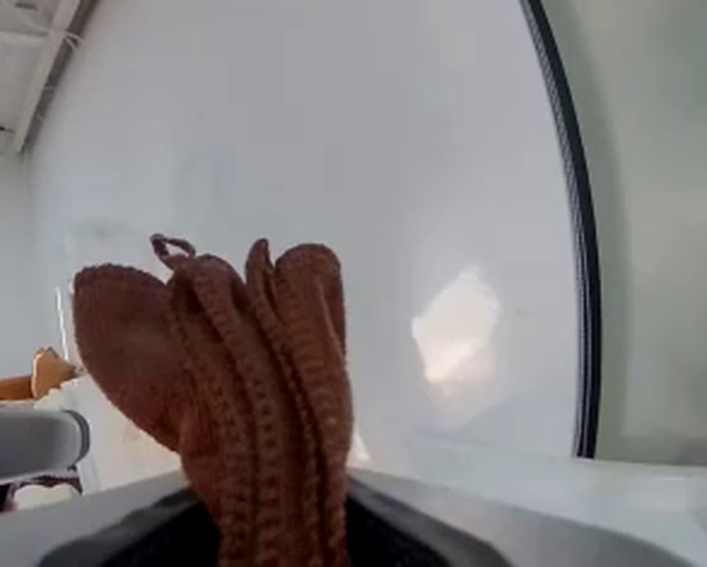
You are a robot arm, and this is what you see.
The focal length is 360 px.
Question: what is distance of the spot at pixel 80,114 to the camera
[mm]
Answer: 1539 mm

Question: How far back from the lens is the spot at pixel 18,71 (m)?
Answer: 1.744 m

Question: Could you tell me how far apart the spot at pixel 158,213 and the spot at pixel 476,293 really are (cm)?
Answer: 97.0 cm

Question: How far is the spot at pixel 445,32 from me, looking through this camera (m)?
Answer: 0.508 m

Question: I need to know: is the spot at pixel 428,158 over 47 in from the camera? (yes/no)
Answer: no

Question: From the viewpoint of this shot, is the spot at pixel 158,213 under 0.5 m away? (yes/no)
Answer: no

